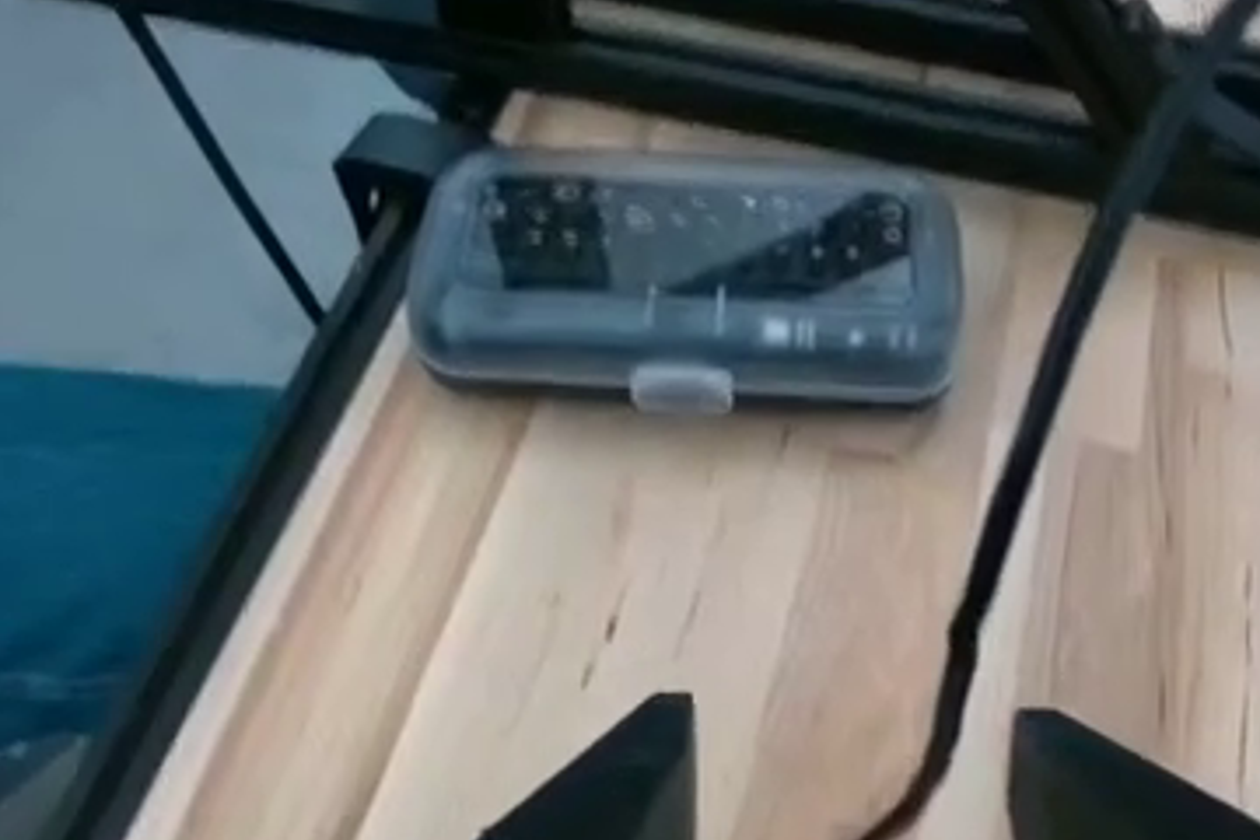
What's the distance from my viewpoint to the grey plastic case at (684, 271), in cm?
32.1 cm.
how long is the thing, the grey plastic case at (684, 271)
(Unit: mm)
157 mm.
